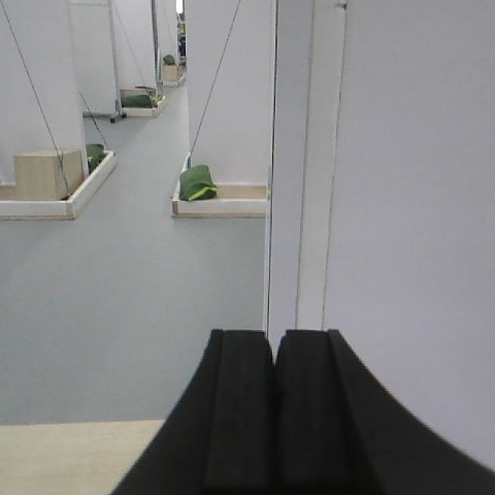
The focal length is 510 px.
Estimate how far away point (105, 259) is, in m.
2.965
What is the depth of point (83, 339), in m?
2.227
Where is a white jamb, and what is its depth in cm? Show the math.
Location: (306, 165)
Opposite edges: (306, 163), (334, 165)
Apparent size = √((334 − 306)² + (165 − 163)²) = 28 px
True size ≈ 2.9 cm
Depth = focal length × true size ÷ apparent size = 510 × 2.9 ÷ 28 = 52.8 cm
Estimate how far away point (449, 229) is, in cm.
56.0
